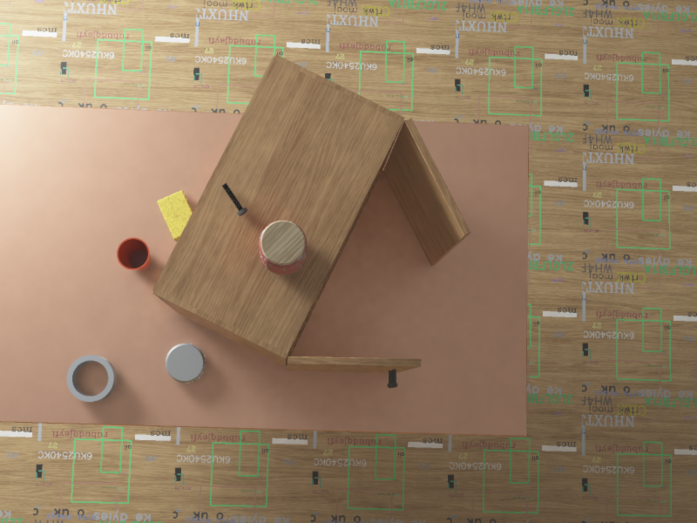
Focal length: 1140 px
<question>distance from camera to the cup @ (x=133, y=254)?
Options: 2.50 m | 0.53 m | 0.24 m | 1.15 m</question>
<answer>2.50 m</answer>
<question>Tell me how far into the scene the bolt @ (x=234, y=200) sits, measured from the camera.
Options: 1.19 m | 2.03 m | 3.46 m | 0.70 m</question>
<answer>2.03 m</answer>
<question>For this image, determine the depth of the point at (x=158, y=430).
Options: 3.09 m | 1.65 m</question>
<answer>3.09 m</answer>
